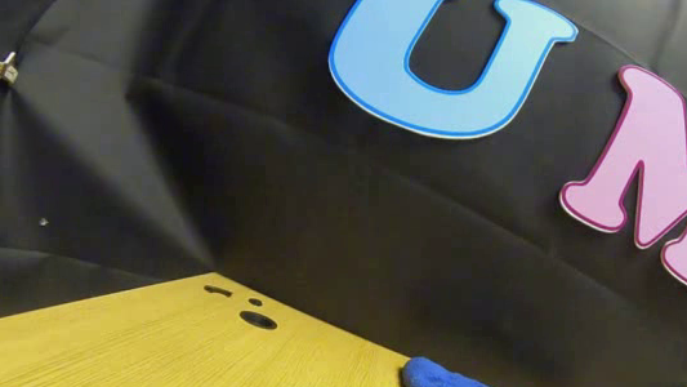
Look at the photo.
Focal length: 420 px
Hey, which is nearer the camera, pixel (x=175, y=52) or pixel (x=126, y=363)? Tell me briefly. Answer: Pixel (x=126, y=363), I think.
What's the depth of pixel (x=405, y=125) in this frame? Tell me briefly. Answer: About 0.573 meters from the camera.
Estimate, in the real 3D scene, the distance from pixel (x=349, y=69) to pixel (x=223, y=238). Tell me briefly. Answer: About 0.347 meters apart.
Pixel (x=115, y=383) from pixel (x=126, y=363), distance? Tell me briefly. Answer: 0.040 meters
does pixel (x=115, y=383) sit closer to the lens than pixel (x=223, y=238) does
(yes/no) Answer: Yes.
